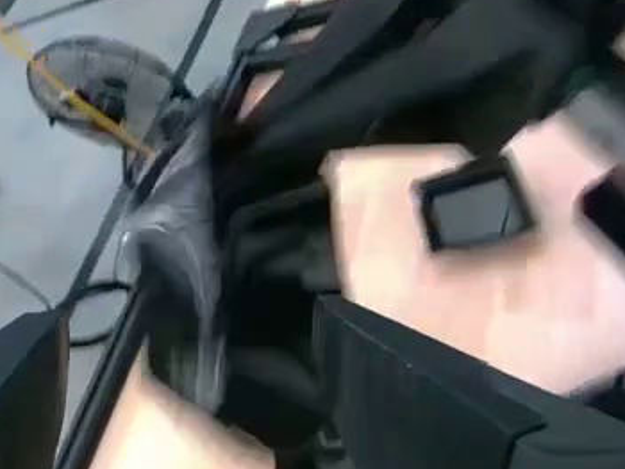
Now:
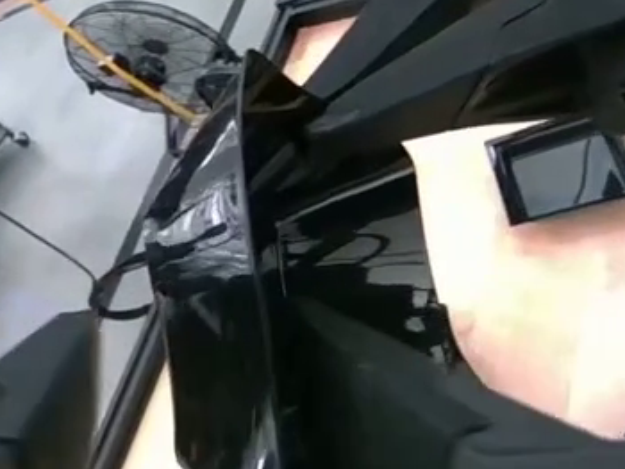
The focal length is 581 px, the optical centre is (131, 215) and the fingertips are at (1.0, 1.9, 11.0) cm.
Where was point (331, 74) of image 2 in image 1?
[263, 111]
